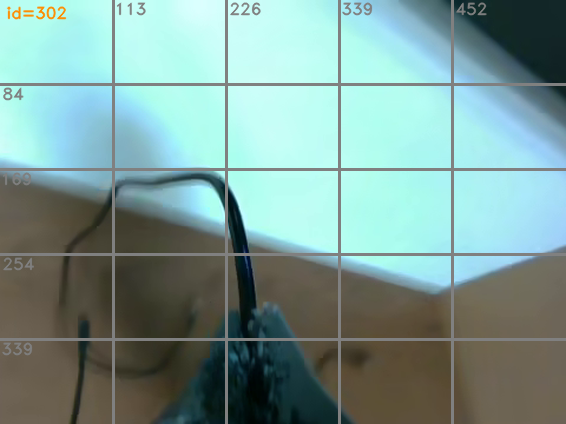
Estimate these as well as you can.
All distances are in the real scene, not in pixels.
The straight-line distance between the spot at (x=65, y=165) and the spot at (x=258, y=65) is 10.0 in.
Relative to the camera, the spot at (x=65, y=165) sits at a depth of 16.4 in.
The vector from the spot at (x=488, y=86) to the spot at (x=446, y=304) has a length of 22.1 in.
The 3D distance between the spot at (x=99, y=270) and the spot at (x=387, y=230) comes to 16.5 in.
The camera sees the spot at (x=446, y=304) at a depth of 33.3 in.
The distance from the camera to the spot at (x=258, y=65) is 13.3 in.
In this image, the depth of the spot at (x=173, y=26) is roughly 11.8 in.
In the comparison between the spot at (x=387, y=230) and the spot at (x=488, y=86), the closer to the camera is the spot at (x=488, y=86).
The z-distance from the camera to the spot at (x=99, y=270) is 17.4 in.
